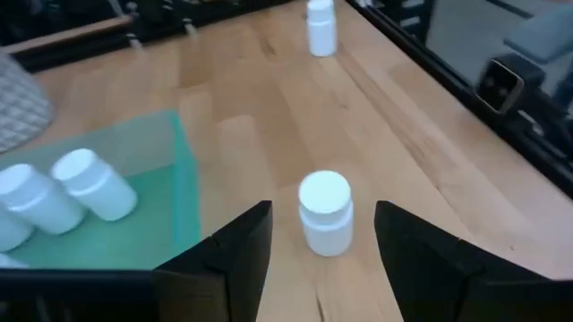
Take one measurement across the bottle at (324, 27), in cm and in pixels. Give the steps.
True size ≈ 3.9 cm
Endpoints: (308, 29), (336, 27)
Apparent size = √((336 − 308)² + (29 − 27)²) = 28 px
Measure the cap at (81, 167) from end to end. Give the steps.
True size ≈ 3.6 cm
Endpoints: (63, 185), (95, 154)
Apparent size = √((95 − 63)² + (185 − 154)²) = 45 px
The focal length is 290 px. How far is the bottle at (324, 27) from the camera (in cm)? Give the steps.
Distance = focal length × true size ÷ apparent size = 290 × 3.9 ÷ 28 = 40.4 cm
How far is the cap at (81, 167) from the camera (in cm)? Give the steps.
Distance = focal length × true size ÷ apparent size = 290 × 3.6 ÷ 45 = 23.2 cm
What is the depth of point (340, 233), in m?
0.213
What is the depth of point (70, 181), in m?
0.246
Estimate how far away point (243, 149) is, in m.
0.334
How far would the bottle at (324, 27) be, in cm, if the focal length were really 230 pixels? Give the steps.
Distance = focal length × true size ÷ apparent size = 230 × 3.9 ÷ 28 = 32.0 cm
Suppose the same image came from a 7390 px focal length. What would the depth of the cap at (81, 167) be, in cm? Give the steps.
Distance = focal length × true size ÷ apparent size = 7390 × 3.6 ÷ 45 = 591.2 cm
